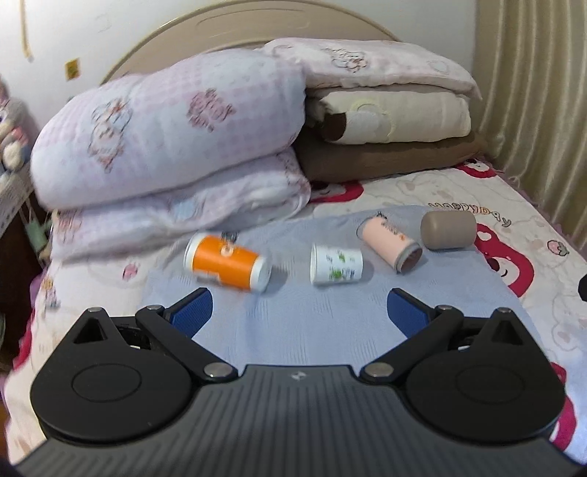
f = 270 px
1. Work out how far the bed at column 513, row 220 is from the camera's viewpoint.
599mm
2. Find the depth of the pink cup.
462mm
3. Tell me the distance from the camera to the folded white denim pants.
not in frame
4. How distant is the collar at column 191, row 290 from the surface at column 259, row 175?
not in view
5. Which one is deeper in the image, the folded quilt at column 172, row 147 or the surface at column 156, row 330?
the folded quilt at column 172, row 147
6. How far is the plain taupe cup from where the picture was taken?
473mm
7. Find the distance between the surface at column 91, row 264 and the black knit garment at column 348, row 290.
not in frame
